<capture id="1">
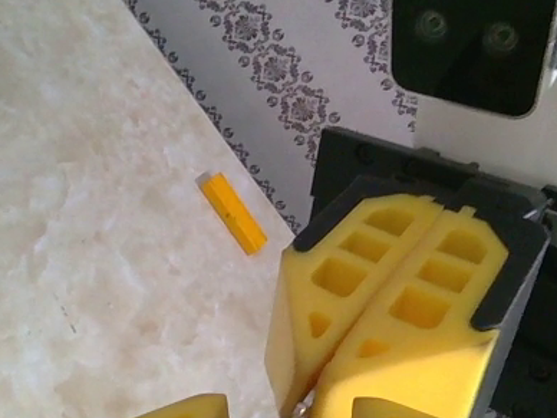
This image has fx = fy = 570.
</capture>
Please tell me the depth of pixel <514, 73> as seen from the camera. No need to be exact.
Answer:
14cm
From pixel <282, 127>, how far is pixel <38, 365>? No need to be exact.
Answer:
44cm
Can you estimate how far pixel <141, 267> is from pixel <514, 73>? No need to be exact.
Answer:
39cm
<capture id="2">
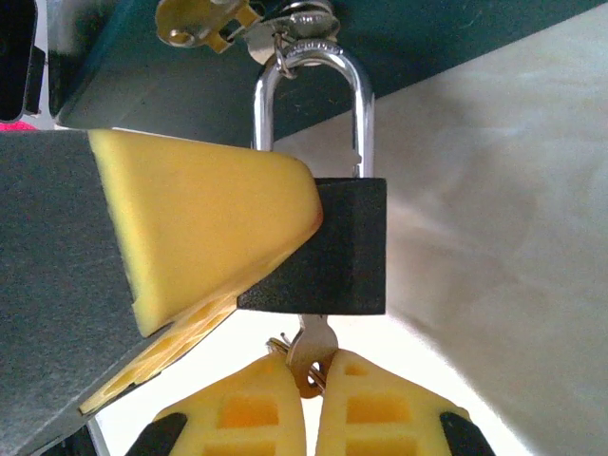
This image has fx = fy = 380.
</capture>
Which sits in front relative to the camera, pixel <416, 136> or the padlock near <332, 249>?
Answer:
the padlock near <332, 249>
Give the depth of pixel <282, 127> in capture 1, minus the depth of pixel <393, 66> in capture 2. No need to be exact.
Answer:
63cm
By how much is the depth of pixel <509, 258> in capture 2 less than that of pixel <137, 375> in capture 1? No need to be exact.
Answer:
34cm
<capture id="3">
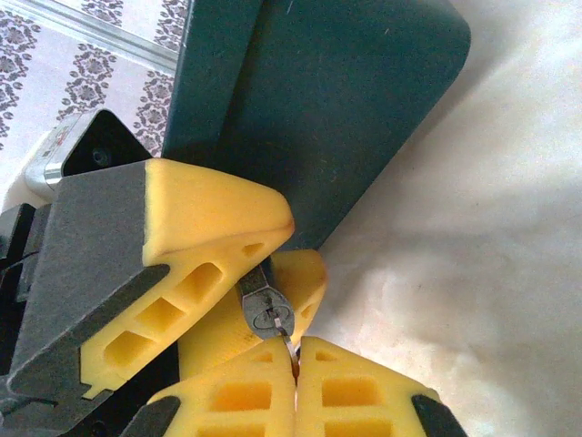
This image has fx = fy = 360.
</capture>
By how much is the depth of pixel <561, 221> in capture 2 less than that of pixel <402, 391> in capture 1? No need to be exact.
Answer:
3cm
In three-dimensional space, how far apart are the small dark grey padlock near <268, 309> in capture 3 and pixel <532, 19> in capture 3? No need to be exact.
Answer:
12cm
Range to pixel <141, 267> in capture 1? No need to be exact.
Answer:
48cm
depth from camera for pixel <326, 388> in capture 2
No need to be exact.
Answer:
7cm
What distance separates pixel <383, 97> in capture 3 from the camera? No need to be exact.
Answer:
11cm
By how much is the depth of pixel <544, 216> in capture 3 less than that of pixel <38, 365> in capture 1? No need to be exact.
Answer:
28cm
